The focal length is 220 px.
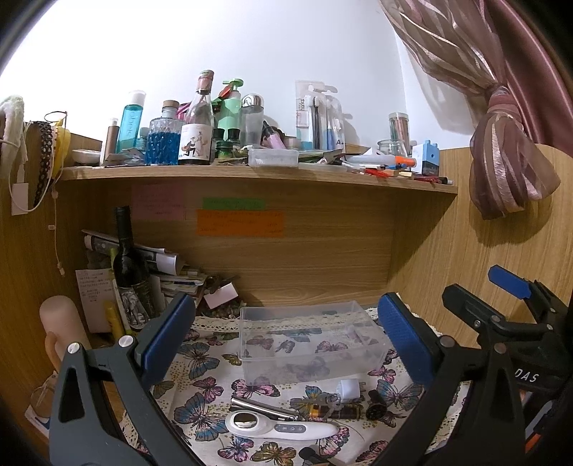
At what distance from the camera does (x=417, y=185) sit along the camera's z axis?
1.063 ft

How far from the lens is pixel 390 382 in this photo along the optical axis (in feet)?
0.96

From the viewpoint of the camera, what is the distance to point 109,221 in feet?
1.43

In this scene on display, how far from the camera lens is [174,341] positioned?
75 mm

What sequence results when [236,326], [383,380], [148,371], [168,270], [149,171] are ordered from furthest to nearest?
[236,326], [168,270], [383,380], [149,171], [148,371]

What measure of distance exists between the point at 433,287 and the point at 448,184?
232 mm

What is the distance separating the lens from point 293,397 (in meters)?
0.28

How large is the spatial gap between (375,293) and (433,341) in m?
0.60

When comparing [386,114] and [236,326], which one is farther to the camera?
[386,114]

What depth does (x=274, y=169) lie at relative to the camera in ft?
0.92

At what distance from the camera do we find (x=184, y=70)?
1.351 ft

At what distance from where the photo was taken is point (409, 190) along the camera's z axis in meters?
0.51

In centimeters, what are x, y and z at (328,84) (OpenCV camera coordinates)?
(11.3, -39.3, 48.7)

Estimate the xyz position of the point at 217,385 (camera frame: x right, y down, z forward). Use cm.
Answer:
(-11.3, 25.3, 28.4)

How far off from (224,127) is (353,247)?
0.43m

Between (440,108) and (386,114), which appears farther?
(386,114)

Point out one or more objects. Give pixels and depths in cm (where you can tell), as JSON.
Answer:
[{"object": "white plug adapter", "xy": [347, 387], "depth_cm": 26.8}, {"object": "beige cylinder", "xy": [63, 323]}, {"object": "metal clip", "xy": [261, 405], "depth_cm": 25.8}, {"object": "dark wine bottle", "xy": [131, 272], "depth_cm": 30.0}, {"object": "butterfly cloth", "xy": [201, 362], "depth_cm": 32.9}, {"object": "wooden shelf", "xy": [258, 176], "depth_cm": 28.0}]

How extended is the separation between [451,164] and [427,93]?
259mm
